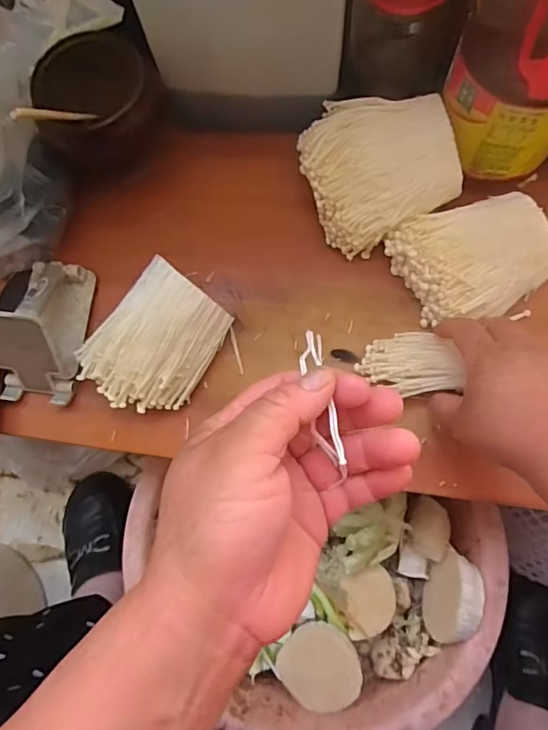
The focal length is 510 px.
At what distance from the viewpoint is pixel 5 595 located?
1.971 ft

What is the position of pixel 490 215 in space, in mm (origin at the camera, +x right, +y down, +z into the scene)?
(183, -126, 432)

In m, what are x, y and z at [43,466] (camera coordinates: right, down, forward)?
(-0.319, 0.140, 0.708)

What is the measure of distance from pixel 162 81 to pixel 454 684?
2.065ft

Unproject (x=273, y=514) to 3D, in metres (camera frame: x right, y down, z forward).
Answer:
(0.000, 0.058, 0.198)

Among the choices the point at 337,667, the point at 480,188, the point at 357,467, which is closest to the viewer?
the point at 357,467

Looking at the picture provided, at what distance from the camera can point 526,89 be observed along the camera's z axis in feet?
1.21

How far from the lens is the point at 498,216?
0.43 meters

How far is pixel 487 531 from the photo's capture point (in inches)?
21.20

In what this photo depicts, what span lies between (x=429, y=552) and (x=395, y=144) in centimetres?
41.8

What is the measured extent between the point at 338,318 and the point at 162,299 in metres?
0.16

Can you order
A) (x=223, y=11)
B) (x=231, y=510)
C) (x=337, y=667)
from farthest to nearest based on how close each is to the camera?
1. (x=337, y=667)
2. (x=223, y=11)
3. (x=231, y=510)

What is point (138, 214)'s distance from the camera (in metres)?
0.50

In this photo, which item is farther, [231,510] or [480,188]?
[480,188]

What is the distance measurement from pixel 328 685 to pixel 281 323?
376 millimetres

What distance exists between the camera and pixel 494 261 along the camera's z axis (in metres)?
0.43

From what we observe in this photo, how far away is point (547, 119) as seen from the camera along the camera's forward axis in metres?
0.39

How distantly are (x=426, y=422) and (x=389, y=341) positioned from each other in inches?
3.10

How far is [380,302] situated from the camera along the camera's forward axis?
1.579ft

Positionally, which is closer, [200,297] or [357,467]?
[357,467]

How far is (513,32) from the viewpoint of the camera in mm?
355

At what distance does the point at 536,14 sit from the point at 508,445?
28.5 cm

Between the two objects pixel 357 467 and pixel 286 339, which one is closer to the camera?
pixel 357 467
